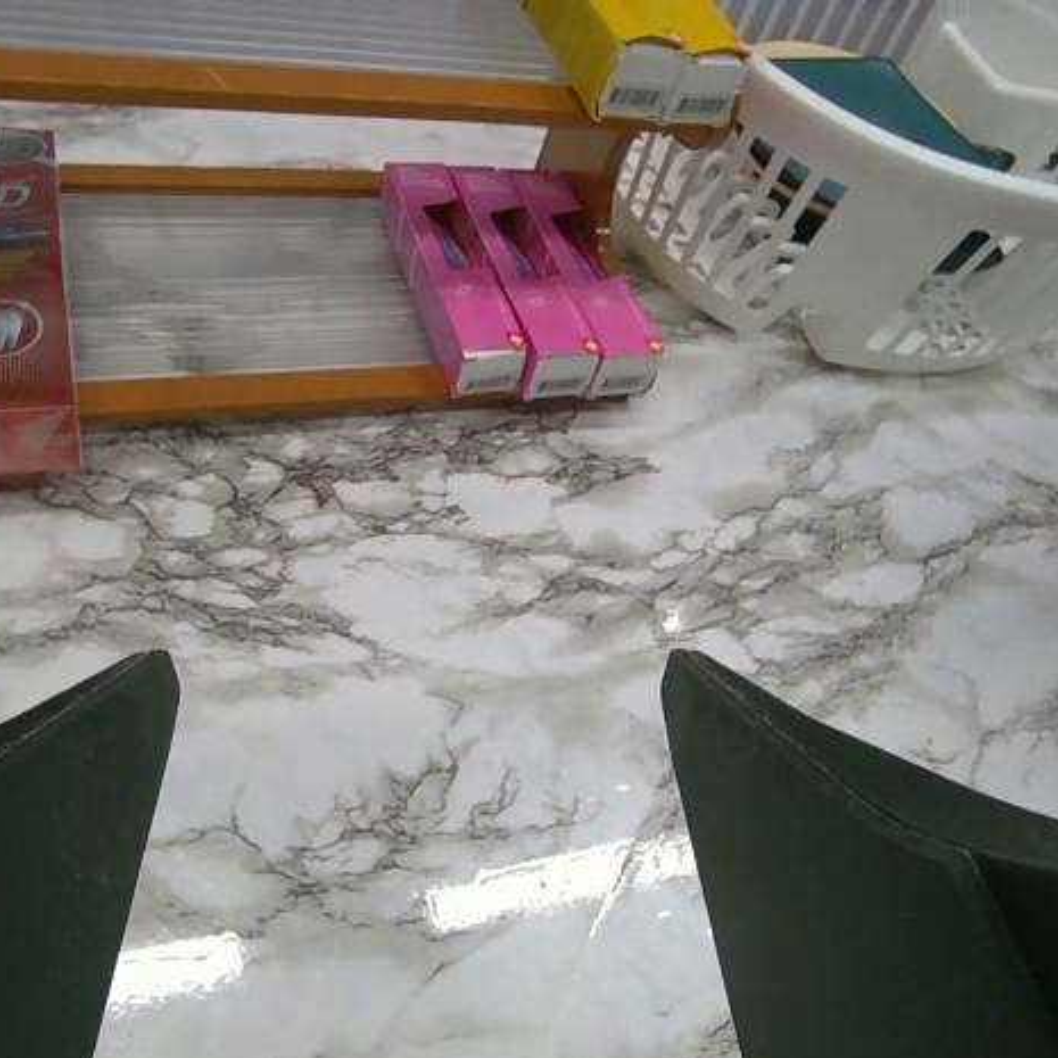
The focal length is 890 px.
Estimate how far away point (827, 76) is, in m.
0.641
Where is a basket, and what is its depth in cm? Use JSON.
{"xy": [915, 260], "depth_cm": 49.9}
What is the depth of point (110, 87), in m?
0.331
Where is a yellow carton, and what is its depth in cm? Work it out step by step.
Position in the image: (638, 58)
Opposite edges: (558, 62), (742, 62)
Span in pixels = 742 - 558 = 184 px
Actual span: about 8.0 cm
Depth = focal length * actual span / span in pixels = 890 * 8.0 / 184 = 38.7 cm
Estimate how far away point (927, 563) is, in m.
0.513
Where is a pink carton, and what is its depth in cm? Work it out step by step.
Position in the image: (467, 317)
Opposite edges: (412, 294), (485, 262)
Span in pixels = sqrt((485 - 412)^2 + (294 - 262)^2) = 80 px
Actual span: about 4.4 cm
Depth = focal length * actual span / span in pixels = 890 * 4.4 / 80 = 49.0 cm
